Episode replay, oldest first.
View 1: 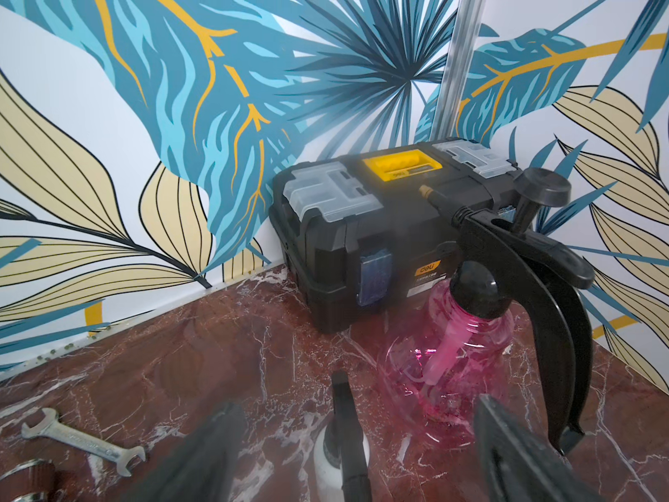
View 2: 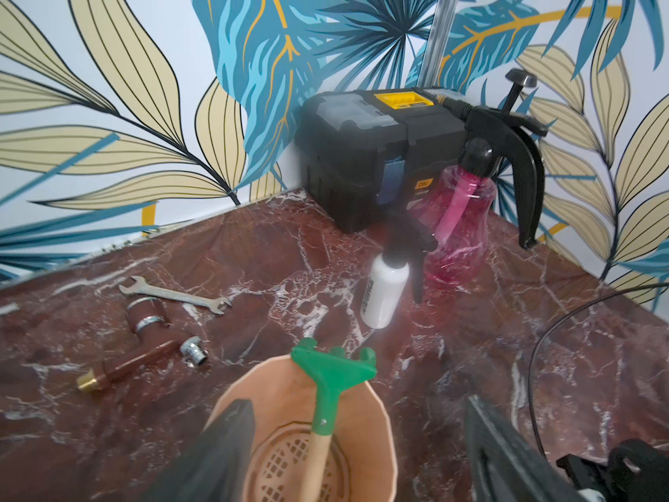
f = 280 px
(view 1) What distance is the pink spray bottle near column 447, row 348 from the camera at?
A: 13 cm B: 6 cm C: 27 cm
C
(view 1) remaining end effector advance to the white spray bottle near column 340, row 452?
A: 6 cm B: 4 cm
B
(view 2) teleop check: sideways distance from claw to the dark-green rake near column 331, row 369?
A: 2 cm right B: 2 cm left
B
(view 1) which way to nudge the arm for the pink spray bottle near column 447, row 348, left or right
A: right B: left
A
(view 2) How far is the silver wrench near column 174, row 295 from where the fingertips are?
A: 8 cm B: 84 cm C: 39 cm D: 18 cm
C
